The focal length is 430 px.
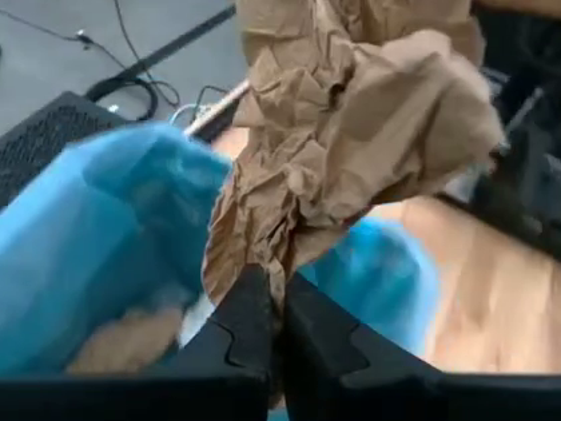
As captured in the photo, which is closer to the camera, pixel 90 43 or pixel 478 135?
pixel 478 135

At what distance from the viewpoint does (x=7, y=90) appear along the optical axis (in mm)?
1707

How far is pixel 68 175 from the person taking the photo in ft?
0.733

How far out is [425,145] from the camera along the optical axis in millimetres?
116

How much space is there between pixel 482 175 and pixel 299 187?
1.869 ft

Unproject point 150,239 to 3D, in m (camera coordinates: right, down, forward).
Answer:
(-0.091, 0.020, 0.293)

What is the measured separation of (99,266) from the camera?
254 millimetres

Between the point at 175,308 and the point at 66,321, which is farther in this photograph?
the point at 175,308

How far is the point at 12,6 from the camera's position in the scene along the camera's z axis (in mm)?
2095

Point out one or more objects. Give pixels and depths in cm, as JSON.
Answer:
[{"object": "crumpled brown paper wad", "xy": [353, 118], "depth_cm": 12.0}]

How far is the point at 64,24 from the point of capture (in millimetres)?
2074

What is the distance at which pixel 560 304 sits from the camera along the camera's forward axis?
549 millimetres

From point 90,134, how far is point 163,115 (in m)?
1.012

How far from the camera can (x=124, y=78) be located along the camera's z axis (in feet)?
6.179

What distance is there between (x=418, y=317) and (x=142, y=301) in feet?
0.618

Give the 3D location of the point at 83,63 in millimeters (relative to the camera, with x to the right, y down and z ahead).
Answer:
(-911, -680, 1915)

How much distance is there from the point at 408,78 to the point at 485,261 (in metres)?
0.512

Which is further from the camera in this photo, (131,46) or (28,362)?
(131,46)
